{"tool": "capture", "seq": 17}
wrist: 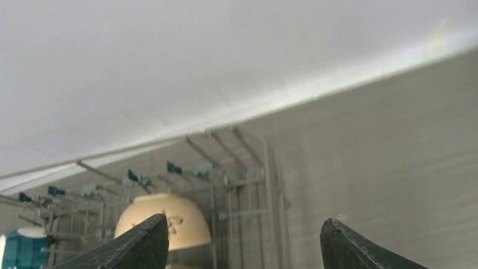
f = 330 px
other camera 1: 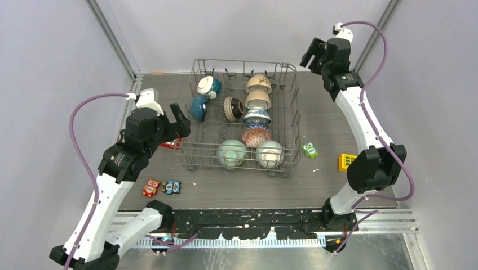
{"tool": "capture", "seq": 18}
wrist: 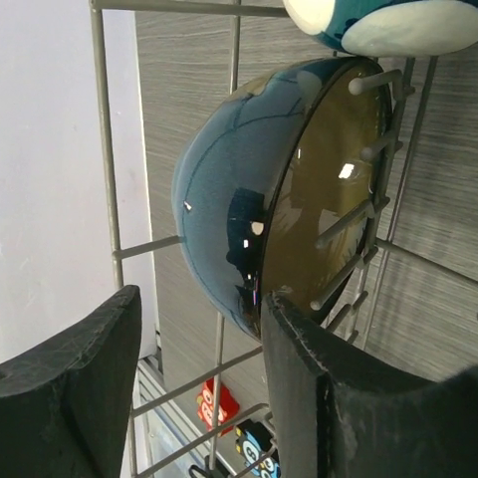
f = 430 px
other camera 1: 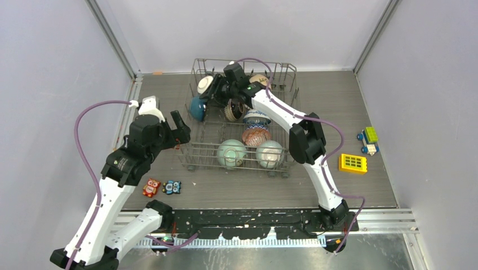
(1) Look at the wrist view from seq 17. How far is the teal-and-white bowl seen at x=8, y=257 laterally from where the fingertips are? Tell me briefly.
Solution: 30.7 centimetres to the left, more or less.
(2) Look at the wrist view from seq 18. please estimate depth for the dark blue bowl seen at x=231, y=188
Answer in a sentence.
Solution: I'd estimate 14.0 centimetres.
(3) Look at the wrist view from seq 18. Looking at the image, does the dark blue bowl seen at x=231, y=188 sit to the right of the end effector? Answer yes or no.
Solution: Yes.
